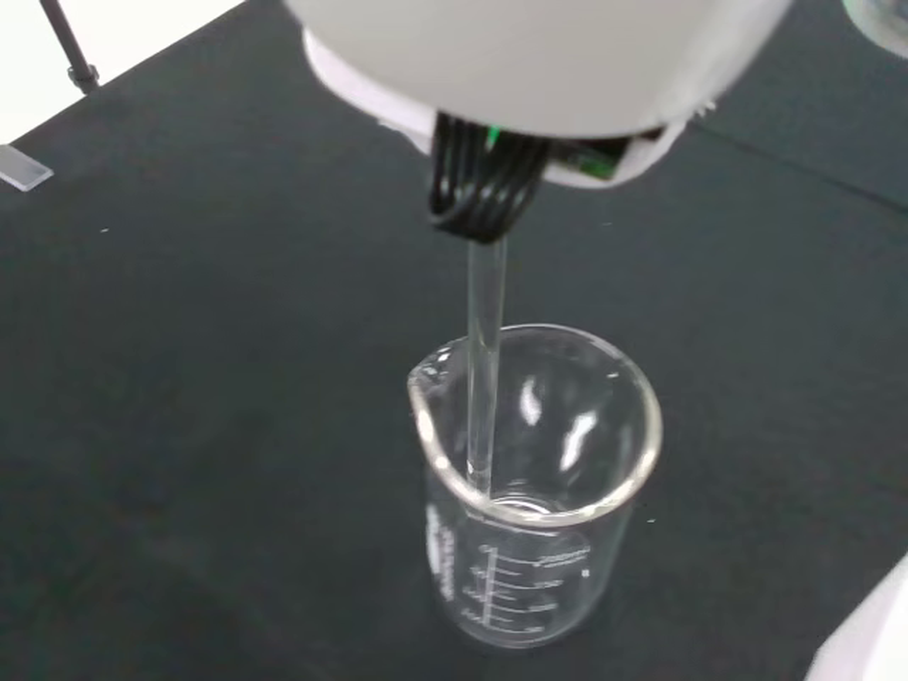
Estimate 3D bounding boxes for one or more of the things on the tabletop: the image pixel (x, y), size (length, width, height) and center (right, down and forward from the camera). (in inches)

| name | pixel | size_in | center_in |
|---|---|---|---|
| clear glass beaker | [579, 430] | [2.6, 2.6, 3.9] | [0.9, 2.1, 11.1] |

